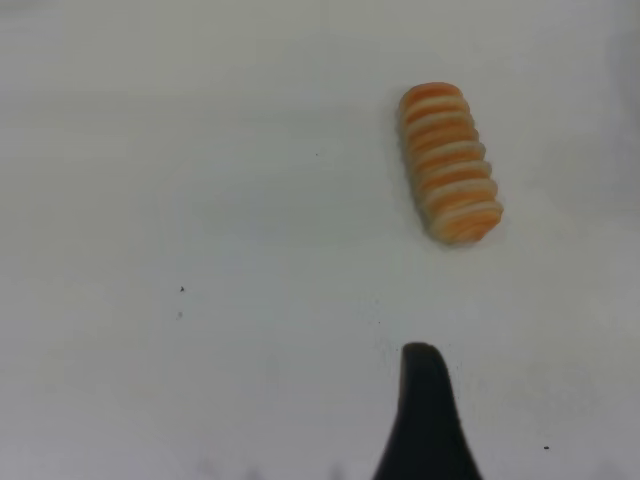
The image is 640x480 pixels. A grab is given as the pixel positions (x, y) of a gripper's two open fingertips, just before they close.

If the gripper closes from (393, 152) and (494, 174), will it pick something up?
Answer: Yes

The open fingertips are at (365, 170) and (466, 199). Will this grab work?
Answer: No

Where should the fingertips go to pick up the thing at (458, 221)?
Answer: [[393, 173], [495, 165]]

